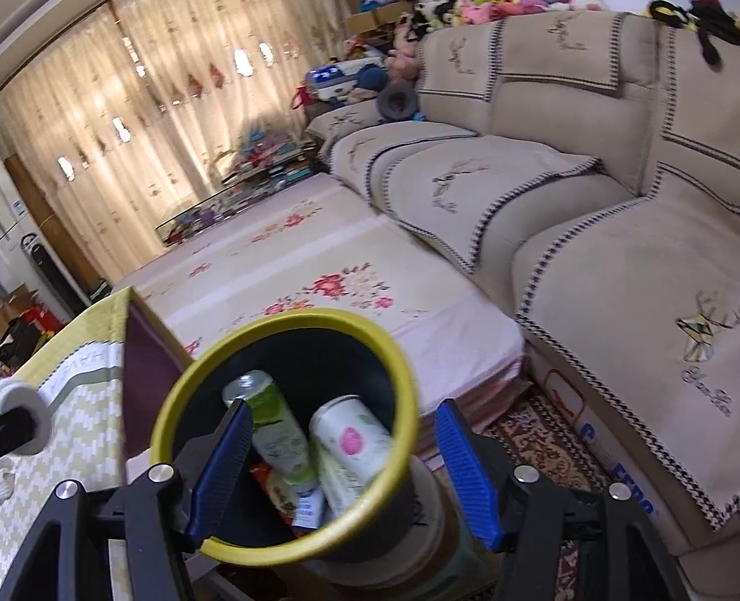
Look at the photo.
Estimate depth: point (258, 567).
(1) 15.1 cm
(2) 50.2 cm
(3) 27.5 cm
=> 1
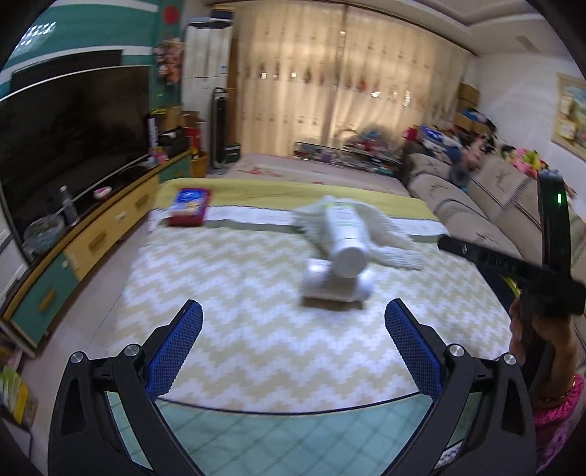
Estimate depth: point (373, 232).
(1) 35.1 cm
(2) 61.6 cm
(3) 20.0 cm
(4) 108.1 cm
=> 1
